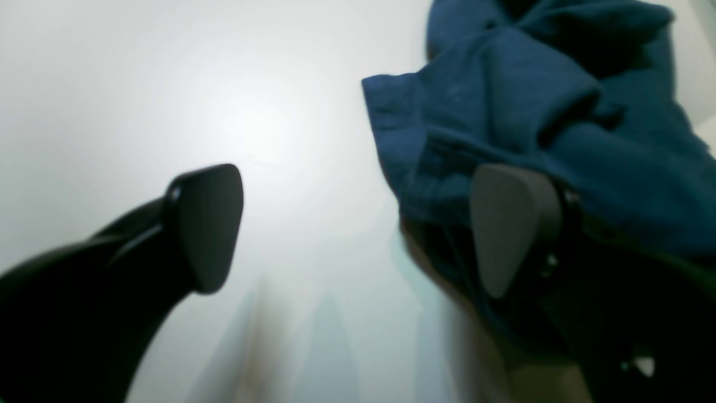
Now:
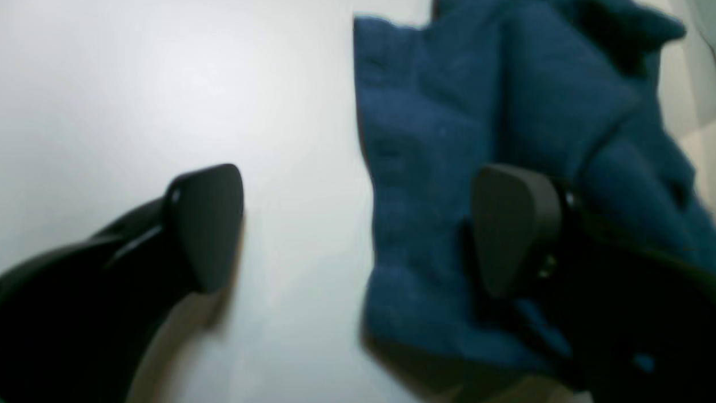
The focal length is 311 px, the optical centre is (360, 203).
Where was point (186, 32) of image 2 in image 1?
[239, 120]
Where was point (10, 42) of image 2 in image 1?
[134, 150]
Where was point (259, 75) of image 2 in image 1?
[291, 139]
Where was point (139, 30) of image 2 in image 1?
[208, 126]
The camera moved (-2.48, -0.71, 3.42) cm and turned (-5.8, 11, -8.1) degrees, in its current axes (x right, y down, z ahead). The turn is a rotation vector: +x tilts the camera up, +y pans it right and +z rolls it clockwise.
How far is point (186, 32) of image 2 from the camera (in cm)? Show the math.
Same point in image 1: (239, 120)
Lens distortion: small
With the camera's turn undone = (239, 120) rotated by (5.8, -11, 8.1) degrees = (175, 52)
Disparity in y = 52 − 32 = 20 px
Pixels from centre = 52 − 203 = -151 px
Depth = (focal length × move down − pixels from centre × move ahead) ÷ disparity = (311 × (-0.71) − (-151) × 3.42) ÷ 20 = (-220.81 − (-516.42)) ÷ 20 = 295.61 ÷ 20 = 14.8 cm
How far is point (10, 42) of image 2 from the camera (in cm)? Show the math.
Same point in image 1: (134, 150)
Lens distortion: too large to triangulate
Estimated depth ≈ 11.5 cm
